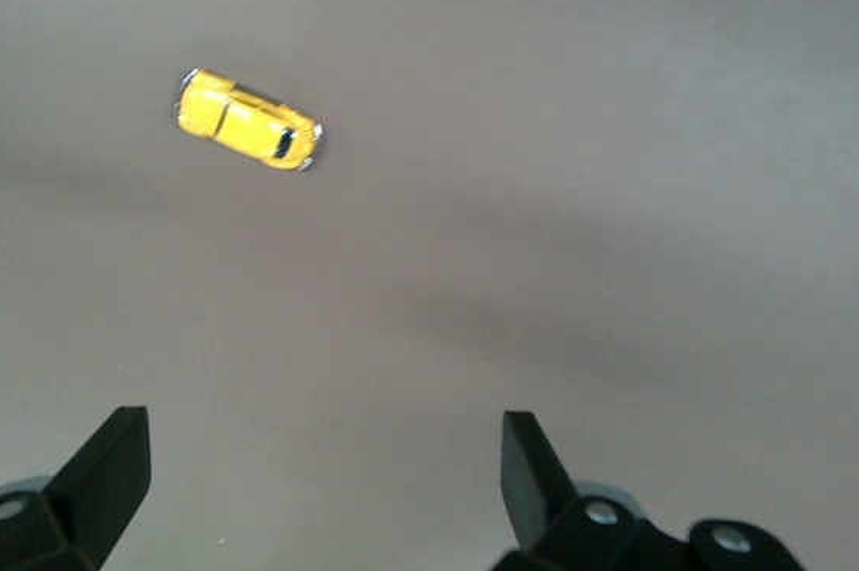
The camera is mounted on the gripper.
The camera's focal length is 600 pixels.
### Whether the yellow beetle car is to the gripper's right.
a: No b: Yes
a: No

### How far does the hand need to go straight ahead to be even with the yellow beetle car?
a: 15.3 centimetres b: 7.9 centimetres c: 29.6 centimetres d: 4.1 centimetres
c: 29.6 centimetres

